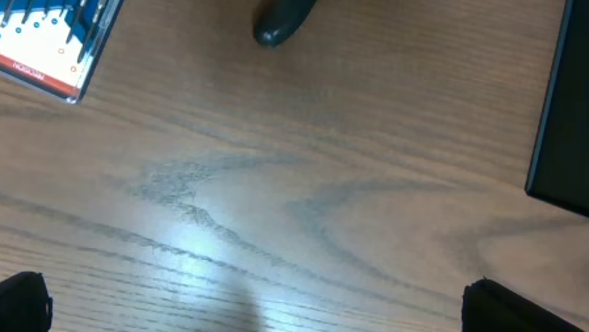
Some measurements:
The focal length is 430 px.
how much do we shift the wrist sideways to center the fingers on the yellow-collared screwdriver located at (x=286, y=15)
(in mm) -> Right: 17 mm
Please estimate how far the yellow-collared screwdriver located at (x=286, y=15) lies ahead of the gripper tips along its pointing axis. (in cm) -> 19.2 cm
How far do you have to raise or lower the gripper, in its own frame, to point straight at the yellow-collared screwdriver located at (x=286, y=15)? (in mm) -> Up: 32 mm
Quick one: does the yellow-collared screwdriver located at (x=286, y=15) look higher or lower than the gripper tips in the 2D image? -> Higher
